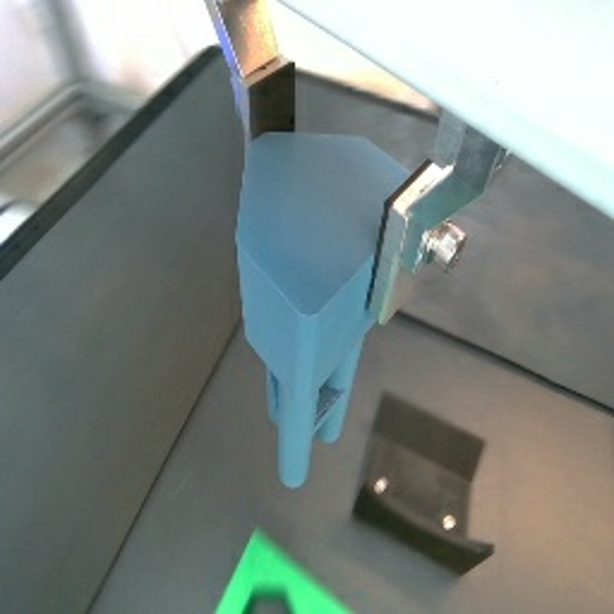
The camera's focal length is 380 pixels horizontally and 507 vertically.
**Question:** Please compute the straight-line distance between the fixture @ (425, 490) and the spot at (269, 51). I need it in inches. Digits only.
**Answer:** 15.1

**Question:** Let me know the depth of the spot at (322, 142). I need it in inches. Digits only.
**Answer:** 6.6

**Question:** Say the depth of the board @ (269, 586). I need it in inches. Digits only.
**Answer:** 12.9

